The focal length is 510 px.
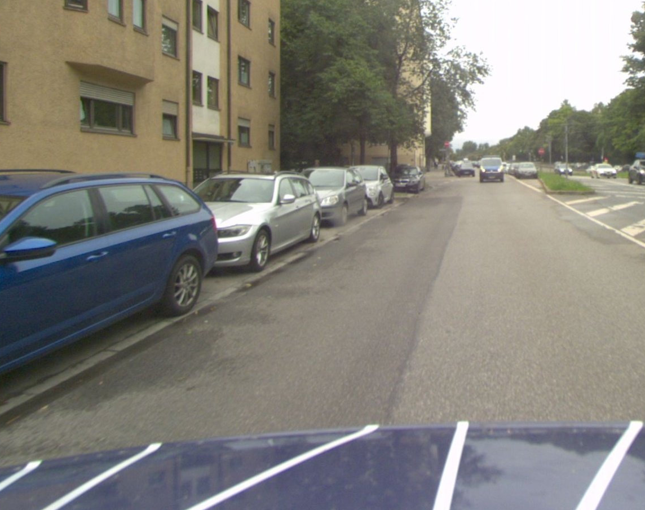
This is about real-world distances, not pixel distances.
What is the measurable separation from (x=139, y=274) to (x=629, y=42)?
140ft

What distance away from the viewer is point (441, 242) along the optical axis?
10547 millimetres

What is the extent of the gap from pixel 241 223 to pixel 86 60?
8.66 meters

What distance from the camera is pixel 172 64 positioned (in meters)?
18.4

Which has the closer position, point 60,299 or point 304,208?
point 60,299

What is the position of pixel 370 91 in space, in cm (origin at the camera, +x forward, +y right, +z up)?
(2308, 221, 740)

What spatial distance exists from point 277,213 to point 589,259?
5.16 metres

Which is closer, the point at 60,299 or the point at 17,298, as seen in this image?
the point at 17,298

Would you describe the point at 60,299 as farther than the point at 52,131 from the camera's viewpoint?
No

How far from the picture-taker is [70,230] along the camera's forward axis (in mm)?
4879

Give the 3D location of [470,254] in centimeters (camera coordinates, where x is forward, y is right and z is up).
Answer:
(908, 270, -4)

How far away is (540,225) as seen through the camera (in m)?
11.9

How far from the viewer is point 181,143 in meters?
19.3

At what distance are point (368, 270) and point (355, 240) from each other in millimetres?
3335

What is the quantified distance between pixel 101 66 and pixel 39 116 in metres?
1.97

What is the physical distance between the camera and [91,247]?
4.88 meters

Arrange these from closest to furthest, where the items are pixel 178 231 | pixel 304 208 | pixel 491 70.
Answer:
pixel 178 231, pixel 304 208, pixel 491 70

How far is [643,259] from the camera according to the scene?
24.3 feet

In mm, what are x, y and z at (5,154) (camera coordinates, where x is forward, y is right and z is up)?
(12662, -6272, 2227)

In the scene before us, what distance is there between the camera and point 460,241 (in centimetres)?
1065

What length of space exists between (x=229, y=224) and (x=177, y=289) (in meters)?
2.02

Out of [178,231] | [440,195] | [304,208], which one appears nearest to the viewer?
[178,231]

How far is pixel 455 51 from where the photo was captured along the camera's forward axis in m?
34.6
